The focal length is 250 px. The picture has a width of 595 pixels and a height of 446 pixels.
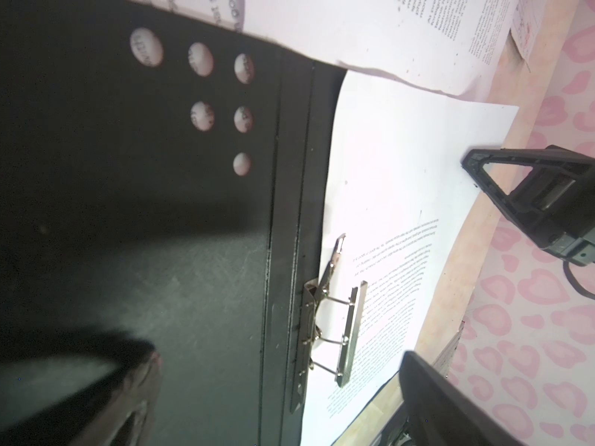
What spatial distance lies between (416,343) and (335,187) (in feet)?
1.113

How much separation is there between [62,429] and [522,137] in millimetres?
587

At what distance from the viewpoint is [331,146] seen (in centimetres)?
11.8

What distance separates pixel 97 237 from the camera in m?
0.062

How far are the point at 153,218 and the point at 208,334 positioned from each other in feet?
0.171

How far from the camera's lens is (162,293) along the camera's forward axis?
0.080 m

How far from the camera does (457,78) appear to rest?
0.197 m

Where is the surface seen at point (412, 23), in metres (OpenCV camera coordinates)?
(0.061, -0.099, 0.138)

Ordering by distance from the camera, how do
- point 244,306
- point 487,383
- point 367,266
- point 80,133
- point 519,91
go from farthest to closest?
point 487,383
point 519,91
point 367,266
point 244,306
point 80,133

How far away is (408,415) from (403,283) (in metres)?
0.169

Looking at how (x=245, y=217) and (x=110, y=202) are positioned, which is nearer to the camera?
(x=110, y=202)

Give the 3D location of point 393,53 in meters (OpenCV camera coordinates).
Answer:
(0.049, -0.082, 0.134)

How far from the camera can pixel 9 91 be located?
0.045m

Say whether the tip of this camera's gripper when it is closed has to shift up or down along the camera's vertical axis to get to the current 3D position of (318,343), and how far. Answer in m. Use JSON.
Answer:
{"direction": "down", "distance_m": 0.022}

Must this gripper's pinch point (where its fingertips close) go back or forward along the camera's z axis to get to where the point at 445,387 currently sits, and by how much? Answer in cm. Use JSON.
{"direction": "back", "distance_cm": 1.8}

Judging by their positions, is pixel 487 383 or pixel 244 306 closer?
pixel 244 306

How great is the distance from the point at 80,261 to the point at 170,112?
1.73 inches

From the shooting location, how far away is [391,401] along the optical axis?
38.4 cm

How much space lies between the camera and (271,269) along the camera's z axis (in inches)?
4.44

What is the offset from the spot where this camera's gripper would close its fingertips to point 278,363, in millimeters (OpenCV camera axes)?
(-3, 23, 46)

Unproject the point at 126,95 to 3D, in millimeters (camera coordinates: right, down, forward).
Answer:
(-42, -29, 58)

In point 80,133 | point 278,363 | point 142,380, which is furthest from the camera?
point 278,363

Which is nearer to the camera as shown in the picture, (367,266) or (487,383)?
(367,266)

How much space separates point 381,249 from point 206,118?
0.507 ft

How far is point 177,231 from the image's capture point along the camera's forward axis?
0.252ft

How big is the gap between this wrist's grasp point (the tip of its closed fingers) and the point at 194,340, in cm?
3.3

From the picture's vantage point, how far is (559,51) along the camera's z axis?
41.0cm
